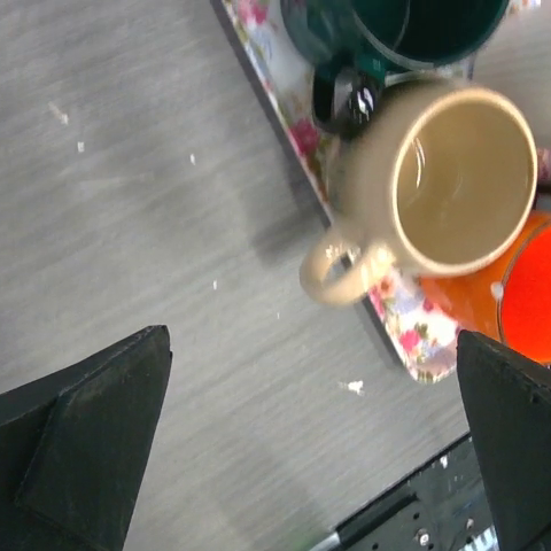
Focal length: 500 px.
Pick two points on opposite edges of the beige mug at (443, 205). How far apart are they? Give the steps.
Physical size ~ 10.2 cm
Endpoints: (327, 175), (522, 226)
Size in pixels = sqrt((522 - 327)**2 + (226 - 175)**2) = 202 px
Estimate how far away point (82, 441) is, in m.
0.096
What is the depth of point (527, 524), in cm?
9.9
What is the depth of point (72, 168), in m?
0.251
